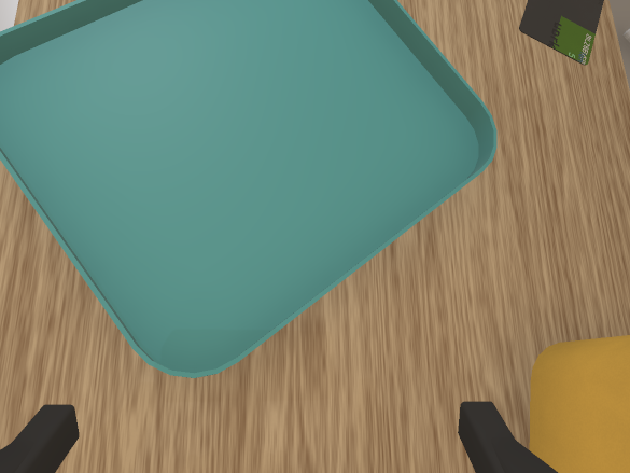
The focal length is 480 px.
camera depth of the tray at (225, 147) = 251 mm
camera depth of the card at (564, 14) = 340 mm
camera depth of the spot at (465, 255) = 269 mm
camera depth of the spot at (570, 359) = 236 mm
